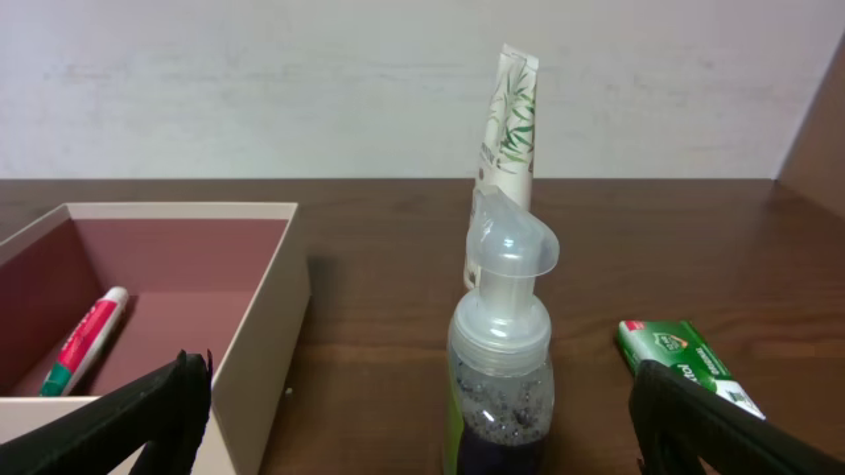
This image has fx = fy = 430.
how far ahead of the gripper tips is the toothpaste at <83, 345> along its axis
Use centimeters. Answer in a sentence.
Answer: Along where the gripper points, the separation between its tips and the toothpaste at <83, 345> is 17cm.
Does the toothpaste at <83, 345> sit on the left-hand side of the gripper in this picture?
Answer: Yes.
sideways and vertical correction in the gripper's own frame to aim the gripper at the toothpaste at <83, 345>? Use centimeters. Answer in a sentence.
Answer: The in-plane displacement from the gripper axis to the toothpaste at <83, 345> amounts to 24cm to the left and 13cm down.
